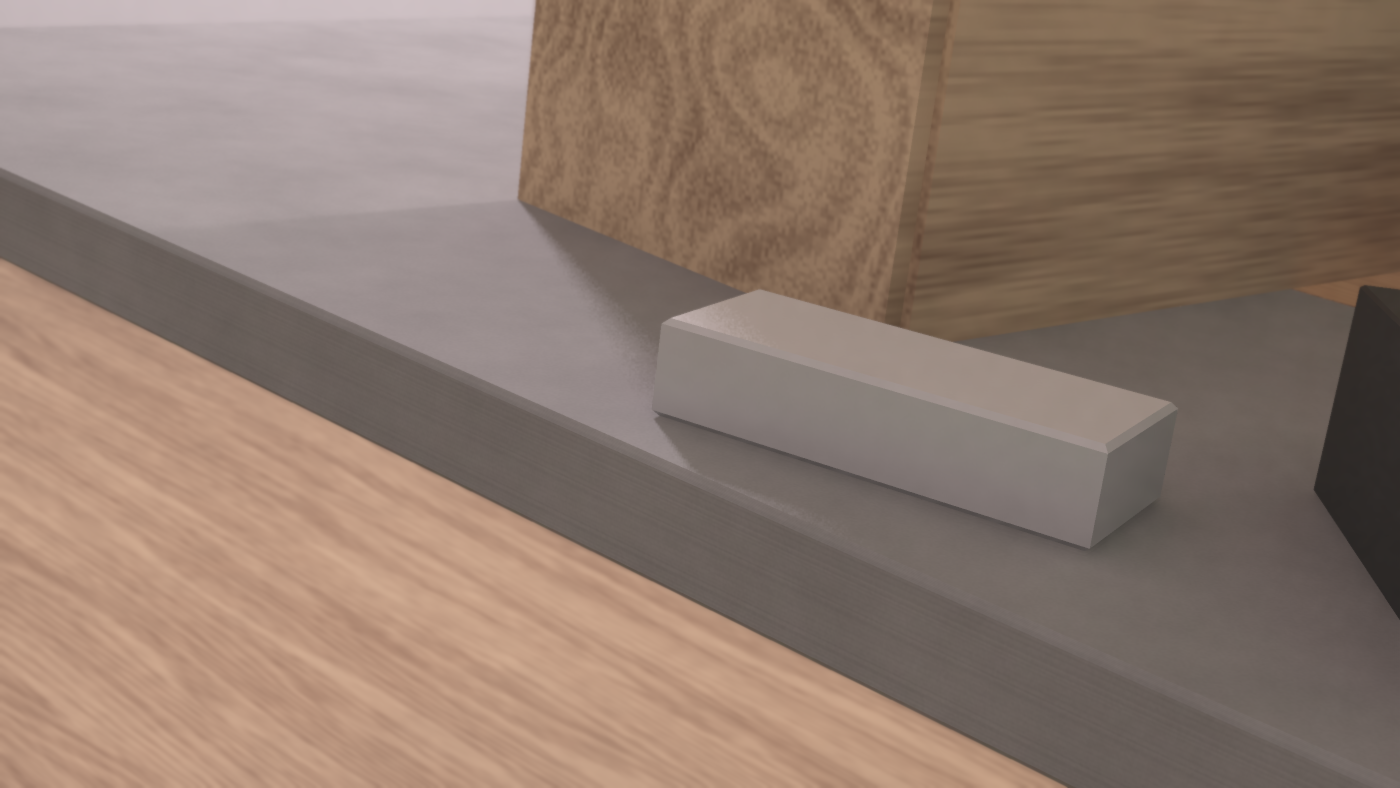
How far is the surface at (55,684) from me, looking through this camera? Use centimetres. Roughly 196.6 centimeters.
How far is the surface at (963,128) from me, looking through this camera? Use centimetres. Roughly 53.6 centimeters.
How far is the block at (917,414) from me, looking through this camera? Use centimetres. Roughly 43.3 centimeters.
